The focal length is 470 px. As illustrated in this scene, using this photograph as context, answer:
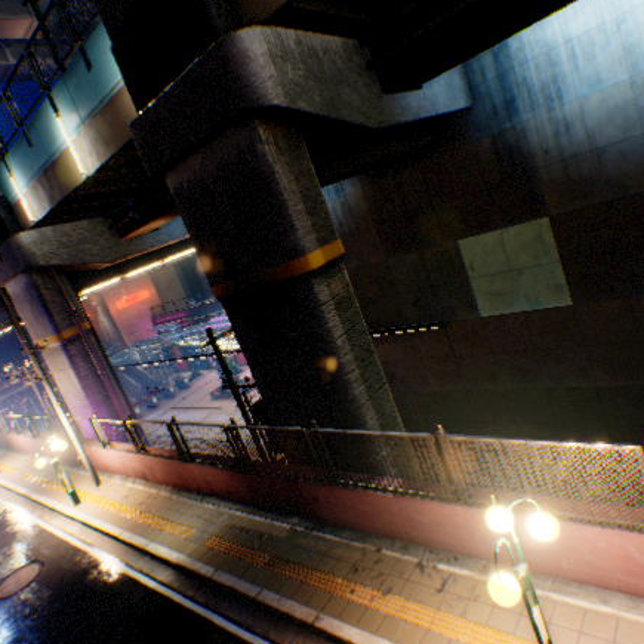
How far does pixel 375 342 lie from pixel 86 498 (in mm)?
13014

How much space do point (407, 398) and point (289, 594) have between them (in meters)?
14.4

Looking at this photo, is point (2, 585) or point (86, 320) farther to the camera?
point (86, 320)

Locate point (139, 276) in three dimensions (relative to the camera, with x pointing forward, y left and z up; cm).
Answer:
(5462, 2197, 540)

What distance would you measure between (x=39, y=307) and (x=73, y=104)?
29.8ft

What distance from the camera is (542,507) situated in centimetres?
682

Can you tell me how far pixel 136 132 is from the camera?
414 inches

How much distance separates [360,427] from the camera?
34.2 ft

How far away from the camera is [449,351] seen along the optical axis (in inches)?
772

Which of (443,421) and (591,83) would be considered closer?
(591,83)

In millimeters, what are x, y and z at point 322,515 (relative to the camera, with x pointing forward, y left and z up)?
(9583, 57, -3918)

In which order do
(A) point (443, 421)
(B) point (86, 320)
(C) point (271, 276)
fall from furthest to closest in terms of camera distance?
1. (A) point (443, 421)
2. (B) point (86, 320)
3. (C) point (271, 276)

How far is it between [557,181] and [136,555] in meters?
15.7

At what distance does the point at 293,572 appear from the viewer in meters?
8.60

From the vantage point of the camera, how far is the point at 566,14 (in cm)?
1339

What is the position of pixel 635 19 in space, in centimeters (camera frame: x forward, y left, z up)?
(1273, -776, 756)

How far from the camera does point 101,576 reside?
10789mm

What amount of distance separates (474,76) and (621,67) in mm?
3777

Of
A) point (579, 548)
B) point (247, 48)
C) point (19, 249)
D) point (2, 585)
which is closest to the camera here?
point (579, 548)

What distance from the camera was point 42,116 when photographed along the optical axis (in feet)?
45.8

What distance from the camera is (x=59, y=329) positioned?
18.5m

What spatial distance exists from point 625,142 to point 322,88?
30.3 ft

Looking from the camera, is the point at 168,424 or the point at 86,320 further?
the point at 86,320
